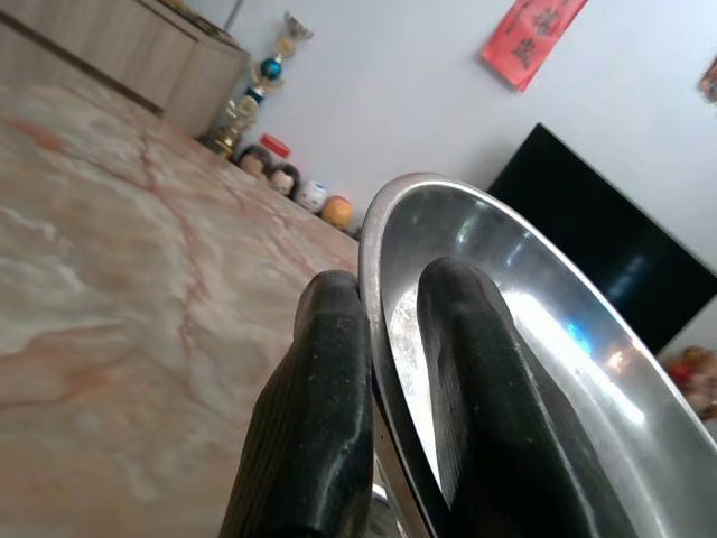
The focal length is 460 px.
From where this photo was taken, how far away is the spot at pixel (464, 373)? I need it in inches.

3

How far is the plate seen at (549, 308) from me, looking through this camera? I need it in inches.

8

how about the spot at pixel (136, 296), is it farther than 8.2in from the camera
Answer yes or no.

yes

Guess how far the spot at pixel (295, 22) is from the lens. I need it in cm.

133

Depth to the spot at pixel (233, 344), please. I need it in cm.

37

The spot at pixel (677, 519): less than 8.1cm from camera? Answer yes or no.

no

